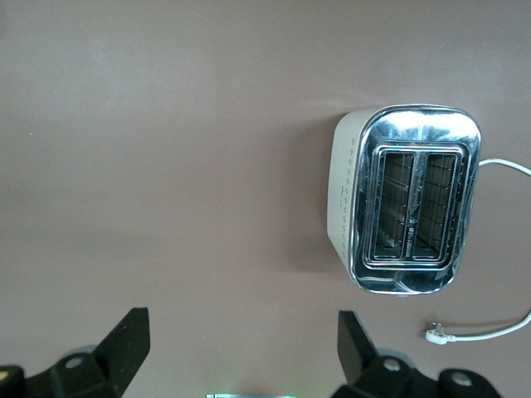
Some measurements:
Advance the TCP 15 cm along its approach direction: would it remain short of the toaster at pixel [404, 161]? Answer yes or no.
yes
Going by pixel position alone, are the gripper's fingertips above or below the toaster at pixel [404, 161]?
below
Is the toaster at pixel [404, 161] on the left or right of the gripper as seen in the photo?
right
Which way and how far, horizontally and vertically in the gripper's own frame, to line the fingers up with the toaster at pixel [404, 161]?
right by 18.6 cm and up by 8.1 cm
